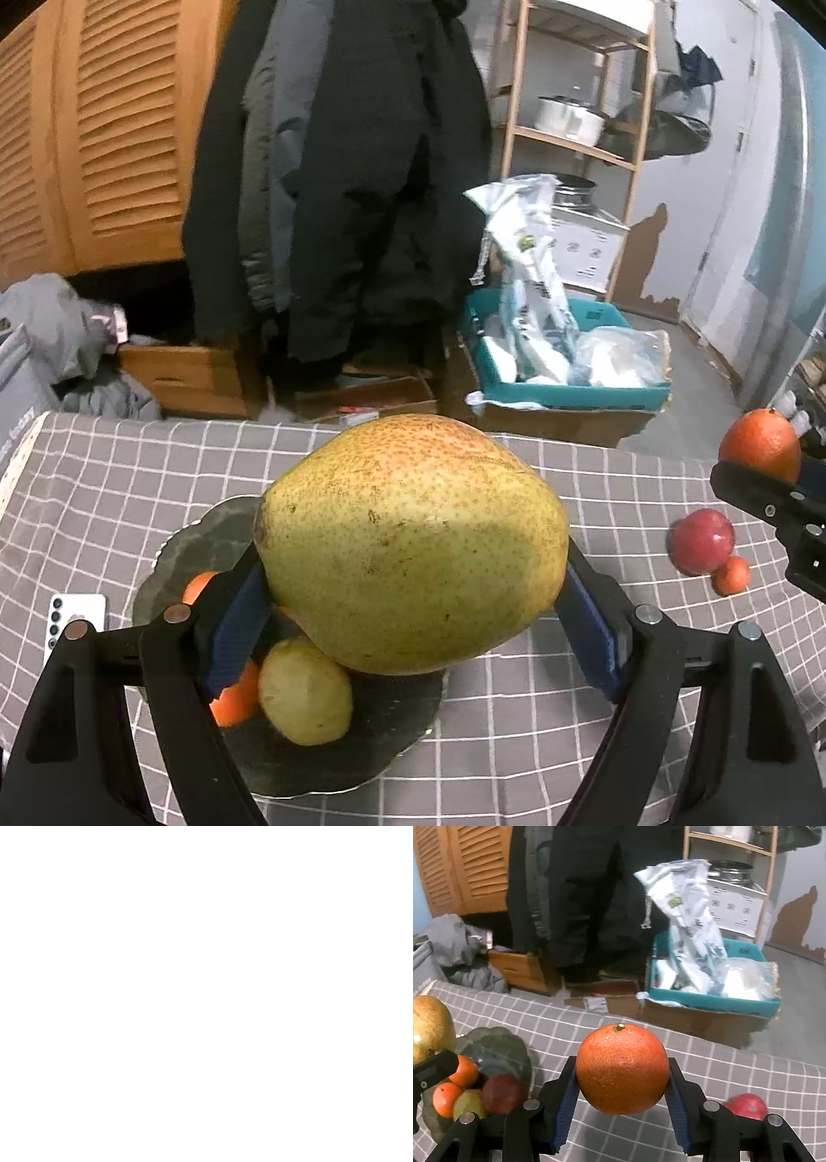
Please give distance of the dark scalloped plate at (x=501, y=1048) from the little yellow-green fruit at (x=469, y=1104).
13 centimeters

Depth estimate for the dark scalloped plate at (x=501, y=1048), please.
35 centimeters

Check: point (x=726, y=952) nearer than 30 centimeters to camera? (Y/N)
N

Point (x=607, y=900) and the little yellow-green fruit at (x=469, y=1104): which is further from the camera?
point (x=607, y=900)

